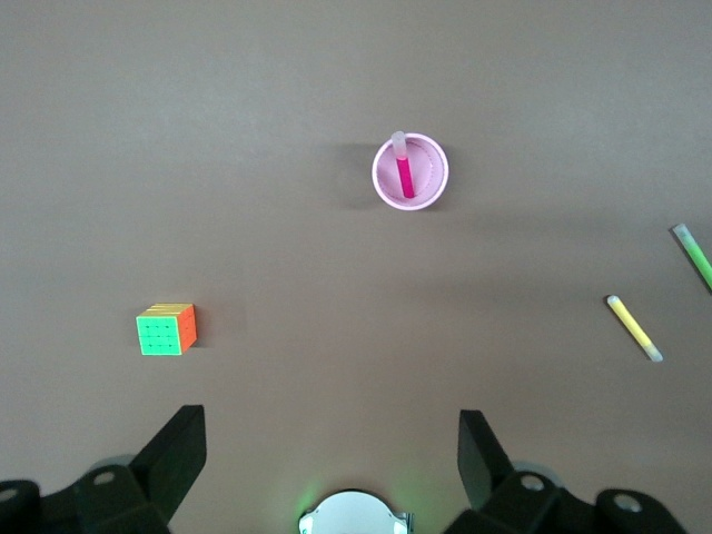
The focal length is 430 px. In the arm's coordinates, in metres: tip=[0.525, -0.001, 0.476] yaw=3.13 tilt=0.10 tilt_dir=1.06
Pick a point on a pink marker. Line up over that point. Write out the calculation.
Pink marker: pixel (398, 138)
Spot straight below the gripper: (368, 255)
Offset right in the picture ≈ 0.040 m
Offset up in the picture ≈ 0.150 m
Picture right, in the arm's axes = (cos(yaw), sin(yaw)) = (cos(3.13), sin(3.13)) = (-1.000, 0.012)
Picture up, in the arm's axes = (-sin(yaw), cos(yaw)) = (-0.012, -1.000)
Move = offset right × picture right + offset up × picture up = 0.040 × (-1.000, 0.012) + 0.150 × (-0.012, -1.000) = (-0.042, -0.150) m
New position = tip + move = (0.525, -0.001) + (-0.042, -0.150) = (0.483, -0.151) m
Length of the move = √((-0.042)² + (-0.150)²) = 0.156 m
Lined up to begin with (within 0.02 m)? 0.156 ≥ 0.02, so no
